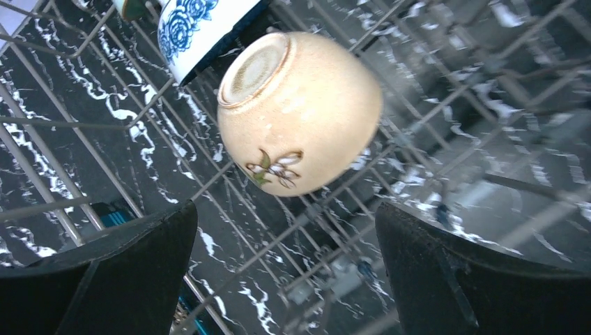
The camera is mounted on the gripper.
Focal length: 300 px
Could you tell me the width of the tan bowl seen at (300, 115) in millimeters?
104 mm

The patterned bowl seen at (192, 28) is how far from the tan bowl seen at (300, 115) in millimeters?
98 mm

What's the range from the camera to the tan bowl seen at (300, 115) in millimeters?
169 mm

